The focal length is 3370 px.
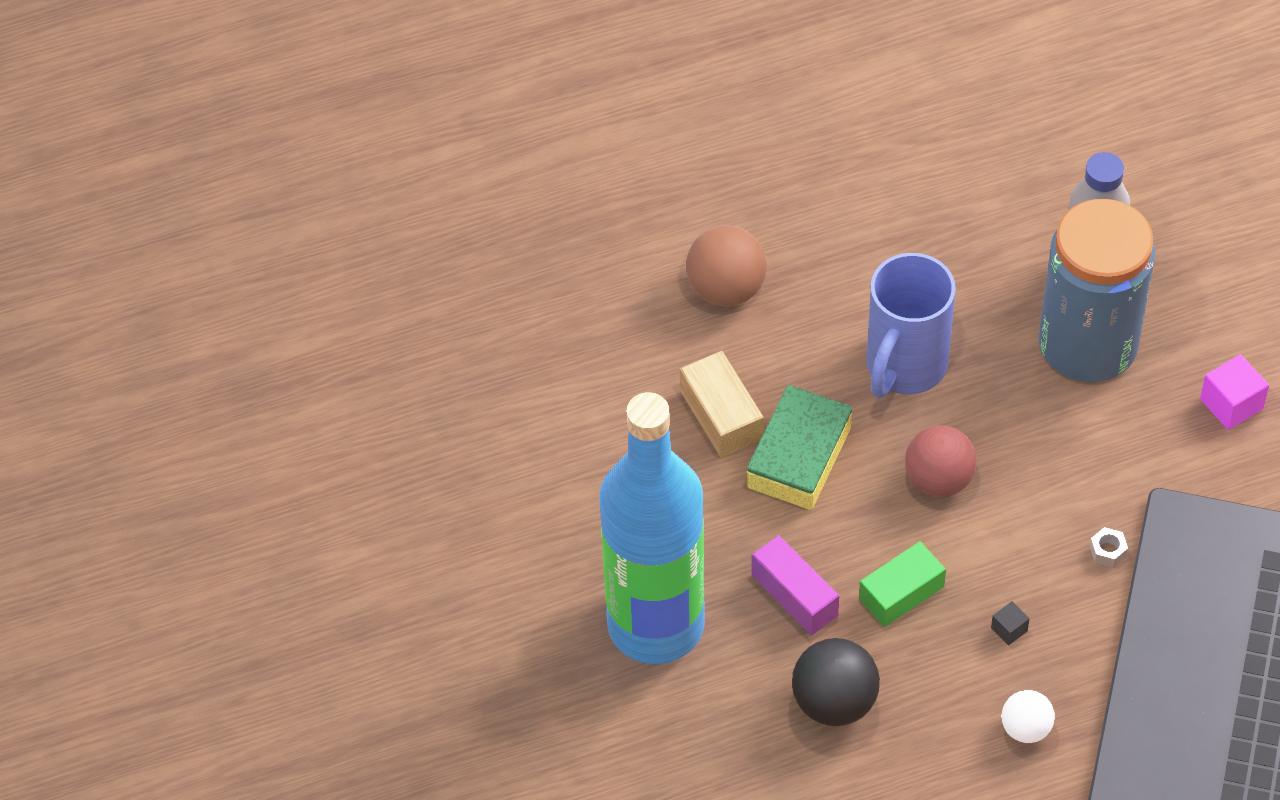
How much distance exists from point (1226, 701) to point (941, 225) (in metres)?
0.500

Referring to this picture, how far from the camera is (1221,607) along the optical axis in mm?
2610

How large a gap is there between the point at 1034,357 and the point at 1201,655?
306 mm

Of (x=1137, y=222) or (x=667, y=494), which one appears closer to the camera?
(x=667, y=494)

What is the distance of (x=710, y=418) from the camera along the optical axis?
269.0cm

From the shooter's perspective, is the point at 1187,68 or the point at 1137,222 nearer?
the point at 1137,222

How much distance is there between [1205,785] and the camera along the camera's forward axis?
252.7cm

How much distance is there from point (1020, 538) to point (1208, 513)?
0.149 m

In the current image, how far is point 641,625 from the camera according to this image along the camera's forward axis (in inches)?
100.78

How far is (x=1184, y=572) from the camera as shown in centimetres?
262.8

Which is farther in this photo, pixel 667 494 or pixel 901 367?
pixel 901 367

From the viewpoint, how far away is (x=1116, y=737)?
255.0cm

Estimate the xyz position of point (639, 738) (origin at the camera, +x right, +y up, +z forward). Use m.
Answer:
(0.000, -0.258, 2.573)

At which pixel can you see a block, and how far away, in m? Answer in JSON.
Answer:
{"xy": [795, 585], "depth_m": 2.605}

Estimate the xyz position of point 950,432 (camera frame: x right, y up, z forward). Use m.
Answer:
(0.245, -0.026, 2.655)

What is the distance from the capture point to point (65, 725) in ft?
8.497

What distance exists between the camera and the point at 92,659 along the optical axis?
262.1 cm

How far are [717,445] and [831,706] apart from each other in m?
0.273
